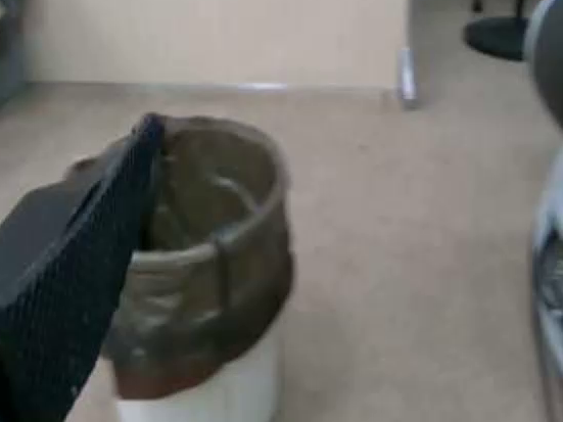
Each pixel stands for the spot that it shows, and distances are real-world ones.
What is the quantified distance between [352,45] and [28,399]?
144.5 cm

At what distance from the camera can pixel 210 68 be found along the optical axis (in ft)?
5.012

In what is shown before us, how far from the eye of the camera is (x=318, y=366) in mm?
719

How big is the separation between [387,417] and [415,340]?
130 millimetres

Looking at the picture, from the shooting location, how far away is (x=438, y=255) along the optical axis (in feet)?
2.915

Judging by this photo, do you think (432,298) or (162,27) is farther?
(162,27)

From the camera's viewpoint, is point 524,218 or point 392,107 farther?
point 392,107

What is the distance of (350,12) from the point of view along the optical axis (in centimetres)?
141.0

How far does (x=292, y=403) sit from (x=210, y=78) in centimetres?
102.3

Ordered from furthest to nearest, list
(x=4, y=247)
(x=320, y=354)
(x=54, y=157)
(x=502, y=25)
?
(x=502, y=25) > (x=54, y=157) > (x=320, y=354) > (x=4, y=247)

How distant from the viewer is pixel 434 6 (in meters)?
2.229

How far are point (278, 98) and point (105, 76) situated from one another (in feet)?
1.792

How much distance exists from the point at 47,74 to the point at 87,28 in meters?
0.182

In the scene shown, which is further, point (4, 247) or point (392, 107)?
point (392, 107)

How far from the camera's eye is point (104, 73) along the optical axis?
1576mm

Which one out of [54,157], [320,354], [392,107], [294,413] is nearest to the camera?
[294,413]

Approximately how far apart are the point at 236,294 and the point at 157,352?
8.5cm

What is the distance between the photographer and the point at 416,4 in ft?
7.327

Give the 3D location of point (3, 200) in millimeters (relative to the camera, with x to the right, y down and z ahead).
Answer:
(-576, -19, 1110)

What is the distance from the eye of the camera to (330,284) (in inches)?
33.47

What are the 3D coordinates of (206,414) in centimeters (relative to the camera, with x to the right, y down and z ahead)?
(-7.8, 16.4, 56.6)

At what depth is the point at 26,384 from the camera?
0.240 ft

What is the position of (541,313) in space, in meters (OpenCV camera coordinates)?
(0.374, 0.111, 0.689)
